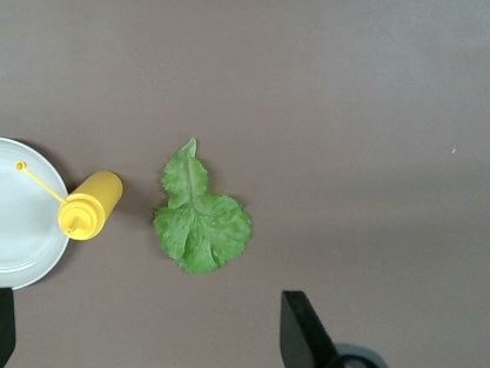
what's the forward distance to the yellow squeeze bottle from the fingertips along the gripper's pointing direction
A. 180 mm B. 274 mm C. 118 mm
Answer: B
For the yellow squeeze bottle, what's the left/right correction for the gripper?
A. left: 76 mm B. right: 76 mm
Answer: A
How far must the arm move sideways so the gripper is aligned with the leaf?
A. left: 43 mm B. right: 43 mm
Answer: B
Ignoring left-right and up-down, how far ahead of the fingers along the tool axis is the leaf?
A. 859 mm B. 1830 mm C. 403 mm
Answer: C
